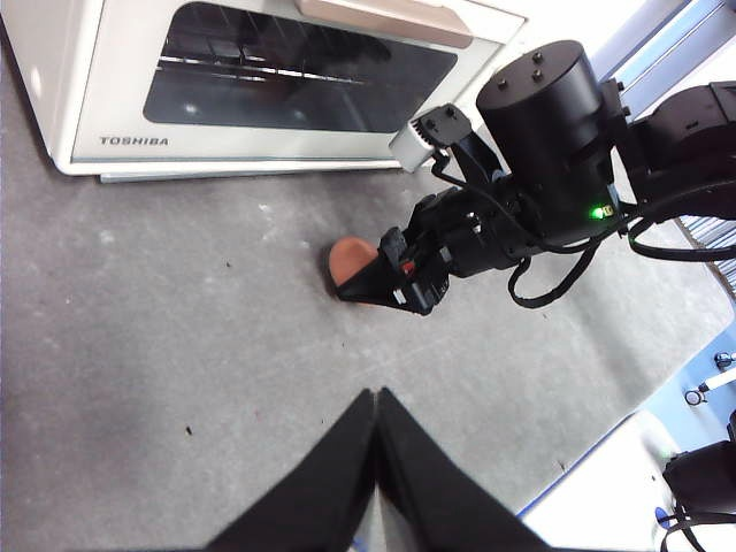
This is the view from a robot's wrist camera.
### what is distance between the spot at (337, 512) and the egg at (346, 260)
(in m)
0.333 m or so.

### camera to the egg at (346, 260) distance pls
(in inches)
Roughly 16.0 in.

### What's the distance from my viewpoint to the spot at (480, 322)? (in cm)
Somewhere near 50.3 cm.

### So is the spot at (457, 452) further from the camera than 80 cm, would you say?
no

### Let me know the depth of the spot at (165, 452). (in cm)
The depth is 29.3 cm.

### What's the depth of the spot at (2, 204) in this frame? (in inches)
The spot at (2, 204) sits about 12.3 in away.

